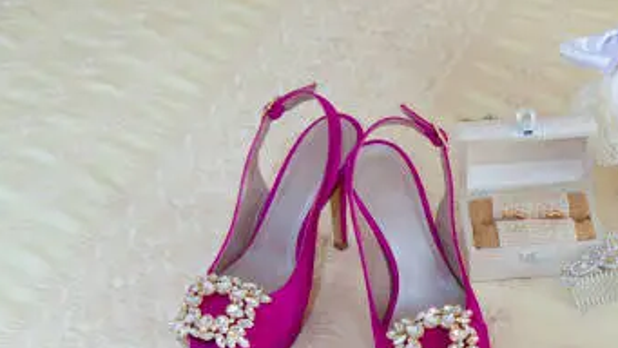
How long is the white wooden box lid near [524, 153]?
0.10 metres
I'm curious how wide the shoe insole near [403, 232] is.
0.05 metres
